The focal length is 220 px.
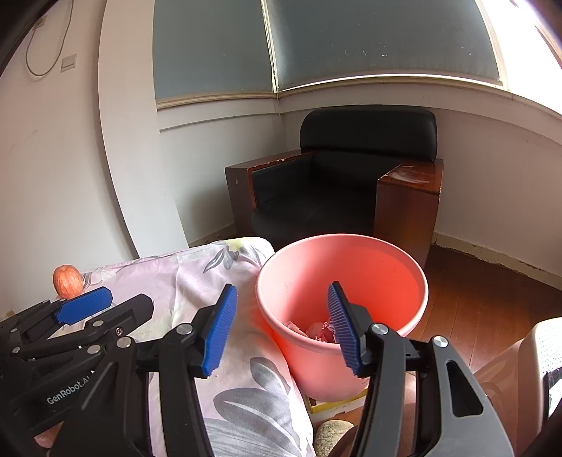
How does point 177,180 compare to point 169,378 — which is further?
point 177,180

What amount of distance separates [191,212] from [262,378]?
4.168 ft

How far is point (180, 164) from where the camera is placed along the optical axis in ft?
3.760

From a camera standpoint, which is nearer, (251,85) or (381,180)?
(381,180)

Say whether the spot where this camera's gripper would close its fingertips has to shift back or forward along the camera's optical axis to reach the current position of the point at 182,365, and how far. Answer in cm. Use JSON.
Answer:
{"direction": "back", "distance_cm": 7.1}

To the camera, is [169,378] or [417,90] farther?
[417,90]

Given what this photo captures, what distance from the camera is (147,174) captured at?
0.831m

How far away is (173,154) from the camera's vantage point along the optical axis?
1.094 metres

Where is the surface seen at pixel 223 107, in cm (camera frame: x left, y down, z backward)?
(37.2, -79.3, -118.7)

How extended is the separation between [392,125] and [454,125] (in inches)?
14.48

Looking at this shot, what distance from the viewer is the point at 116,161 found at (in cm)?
70.6

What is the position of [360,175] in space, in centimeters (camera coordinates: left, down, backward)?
(-38.8, -27.5, -99.7)

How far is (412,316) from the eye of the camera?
0.199 metres

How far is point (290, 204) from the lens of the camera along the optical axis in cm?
96.0

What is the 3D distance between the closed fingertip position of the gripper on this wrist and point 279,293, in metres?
0.208

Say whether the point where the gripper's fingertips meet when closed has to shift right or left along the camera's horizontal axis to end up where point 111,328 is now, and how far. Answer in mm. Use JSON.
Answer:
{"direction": "left", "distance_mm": 93}

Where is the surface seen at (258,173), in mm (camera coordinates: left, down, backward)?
(104, -252, -926)

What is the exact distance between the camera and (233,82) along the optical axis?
118.6 cm

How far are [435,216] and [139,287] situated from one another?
679mm

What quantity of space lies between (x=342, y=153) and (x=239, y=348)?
1.096 metres

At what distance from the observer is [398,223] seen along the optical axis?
0.533 m

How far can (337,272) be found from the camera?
1.220 feet

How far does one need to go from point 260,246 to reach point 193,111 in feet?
3.551

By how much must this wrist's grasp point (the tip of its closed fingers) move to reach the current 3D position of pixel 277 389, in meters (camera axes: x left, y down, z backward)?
(0.006, 0.116, -0.039)

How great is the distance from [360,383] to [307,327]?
18.8 centimetres

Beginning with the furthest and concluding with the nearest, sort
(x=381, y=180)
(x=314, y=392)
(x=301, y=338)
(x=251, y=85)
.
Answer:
(x=251, y=85), (x=381, y=180), (x=314, y=392), (x=301, y=338)

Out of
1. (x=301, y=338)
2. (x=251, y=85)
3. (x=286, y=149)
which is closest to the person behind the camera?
(x=301, y=338)
